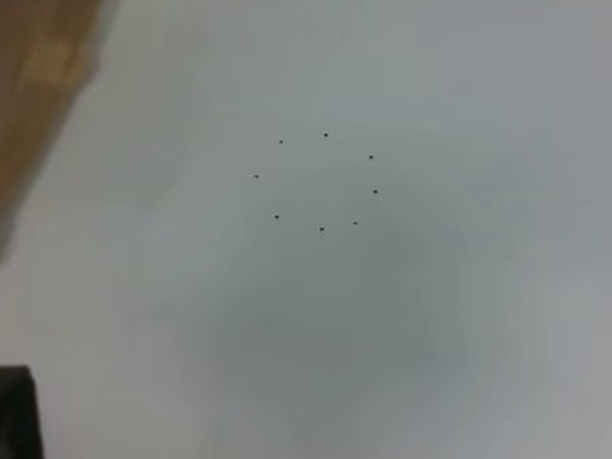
Which of the two, pixel <374, 32> or pixel <313, 150>, is further from the camera? Reply in plain English.
Pixel <374, 32> is farther.
Find the distance between pixel <451, 73> and the camera. Reply in plain English.
Around 23.7 in.
For this image, is the camera closer to pixel <156, 448> or not, when compared with pixel <411, 221>? Return a boolean.
True
